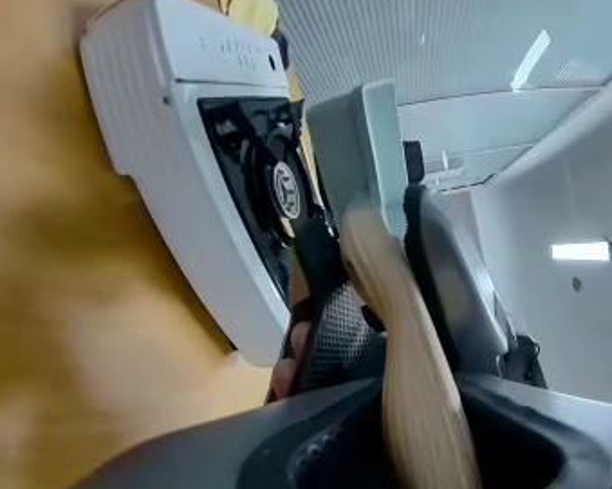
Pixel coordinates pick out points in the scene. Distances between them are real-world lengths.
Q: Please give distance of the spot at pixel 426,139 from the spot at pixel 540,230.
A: 260.3 centimetres
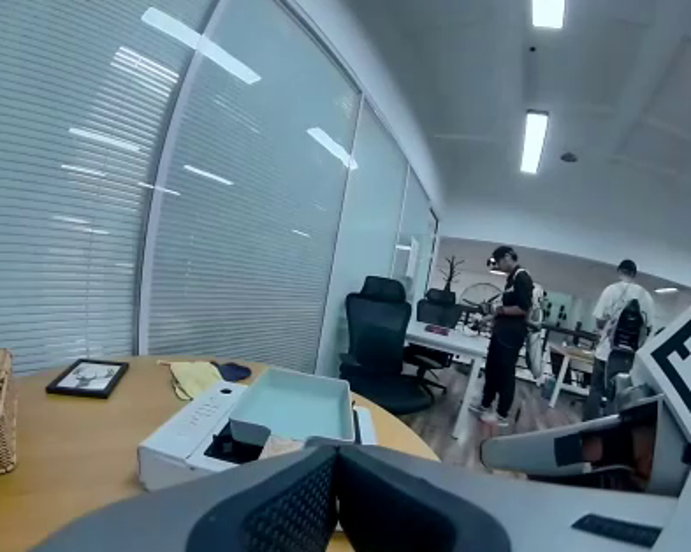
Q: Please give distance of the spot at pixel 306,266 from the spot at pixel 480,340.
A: 168.5 centimetres
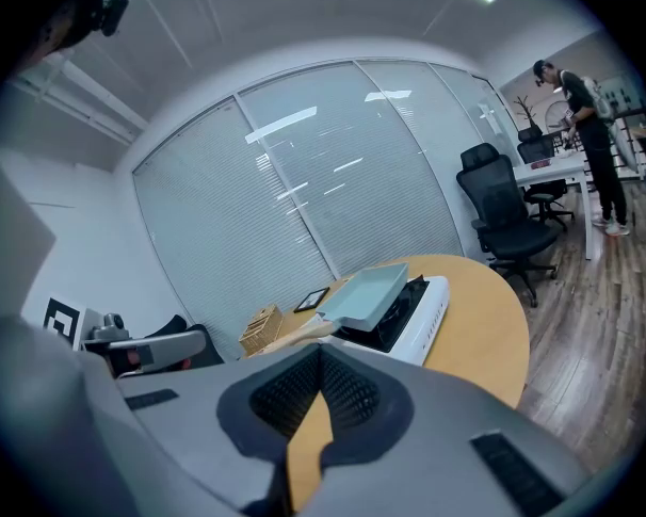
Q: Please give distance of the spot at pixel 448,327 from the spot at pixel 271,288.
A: 91.6 centimetres
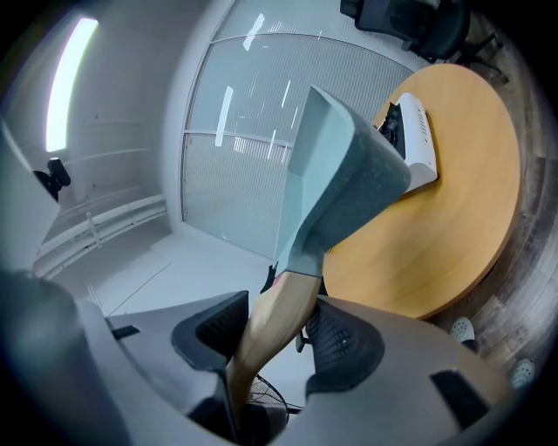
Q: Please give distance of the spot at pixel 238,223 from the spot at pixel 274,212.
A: 39.4 centimetres
